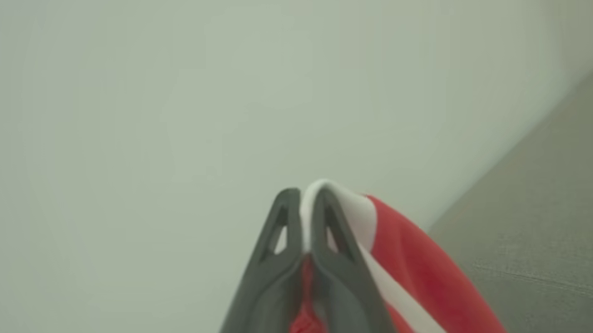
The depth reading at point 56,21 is 423 mm.
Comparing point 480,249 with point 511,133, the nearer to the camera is point 480,249.
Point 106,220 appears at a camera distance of 461 mm.
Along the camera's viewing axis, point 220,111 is 533 mm out.
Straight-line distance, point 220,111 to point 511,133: 618 mm.
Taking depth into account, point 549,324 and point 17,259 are 603 mm apart.
